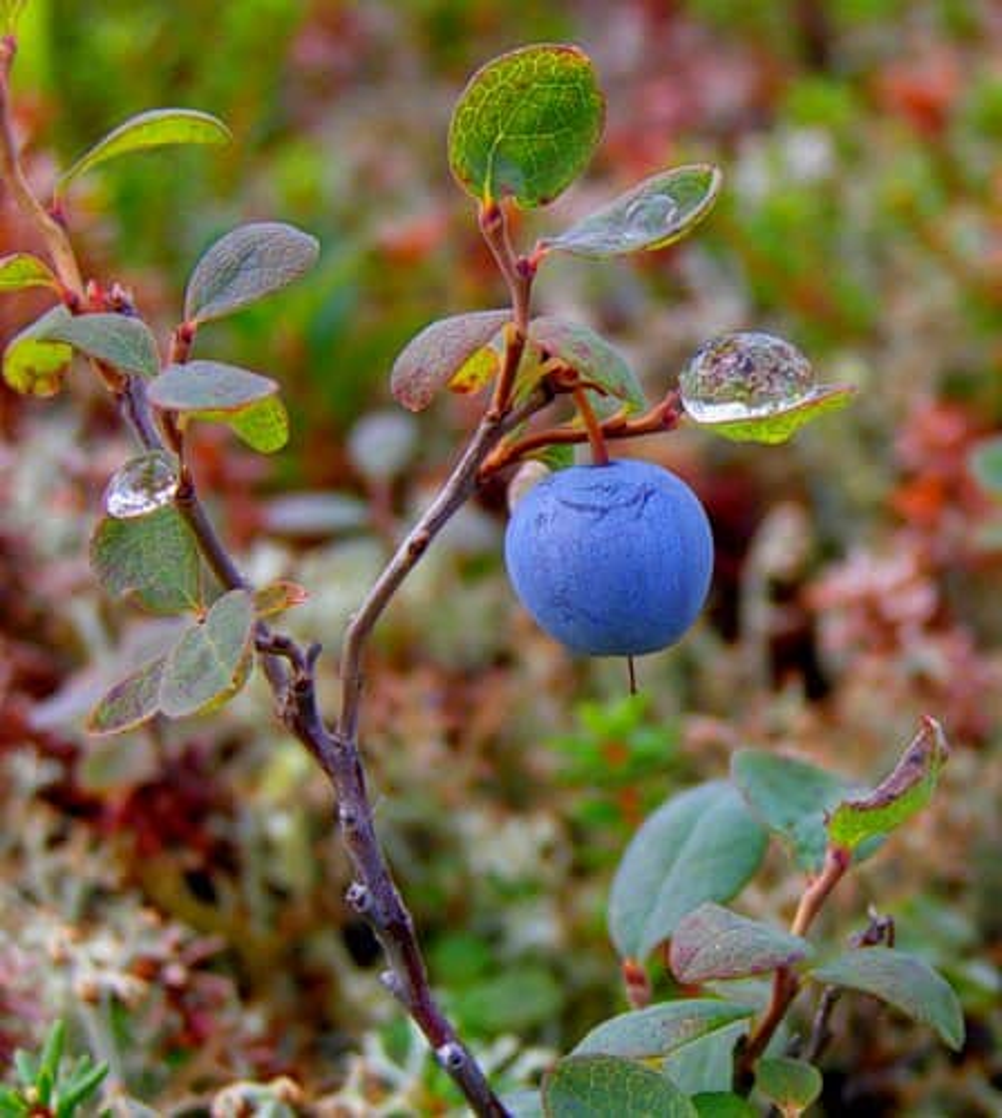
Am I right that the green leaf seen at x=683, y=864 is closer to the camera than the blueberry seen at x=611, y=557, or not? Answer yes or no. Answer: no
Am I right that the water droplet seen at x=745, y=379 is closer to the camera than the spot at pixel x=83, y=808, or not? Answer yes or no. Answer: yes
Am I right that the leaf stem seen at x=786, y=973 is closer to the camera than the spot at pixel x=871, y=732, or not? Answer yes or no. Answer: yes
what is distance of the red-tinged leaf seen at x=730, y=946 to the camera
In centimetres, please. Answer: approximately 11 centimetres
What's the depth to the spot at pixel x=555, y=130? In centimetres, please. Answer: approximately 11 centimetres
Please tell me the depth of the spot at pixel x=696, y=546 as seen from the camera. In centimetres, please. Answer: approximately 11 centimetres
